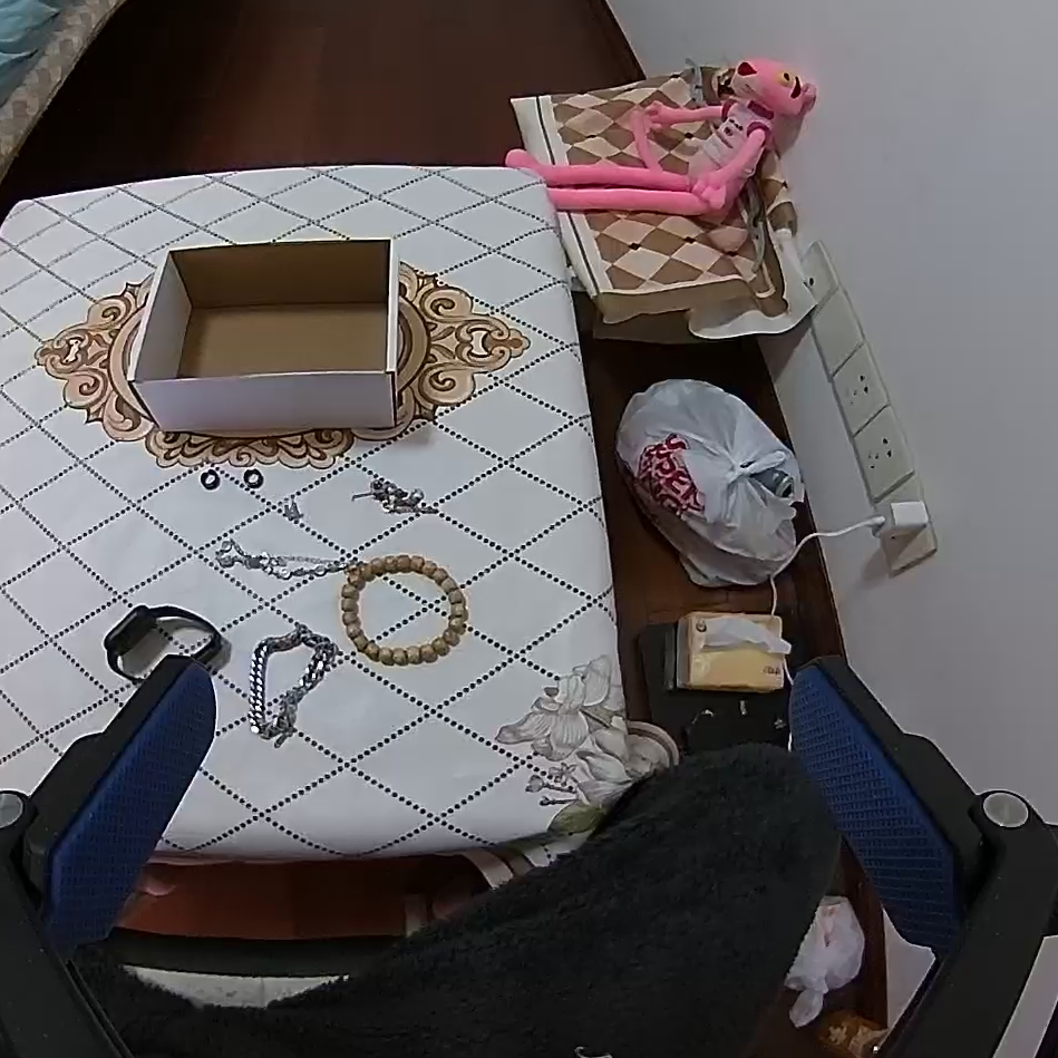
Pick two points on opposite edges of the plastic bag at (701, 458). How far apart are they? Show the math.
True size ~ 30.7 cm
Edges: (653, 387), (778, 570)
Size in the image = sqrt((778 - 653)**2 + (570 - 387)**2) = 222 px
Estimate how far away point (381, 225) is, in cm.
57.6
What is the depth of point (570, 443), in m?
0.496
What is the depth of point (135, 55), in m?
1.407
